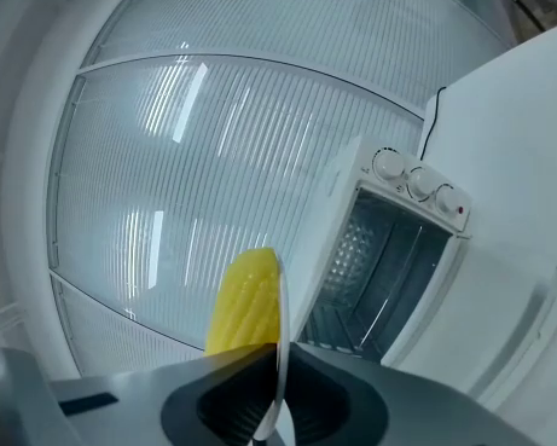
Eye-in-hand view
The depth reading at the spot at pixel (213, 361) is 61 mm.
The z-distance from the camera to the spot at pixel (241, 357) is 69 mm.
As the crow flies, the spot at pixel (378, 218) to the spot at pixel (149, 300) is 860 mm.
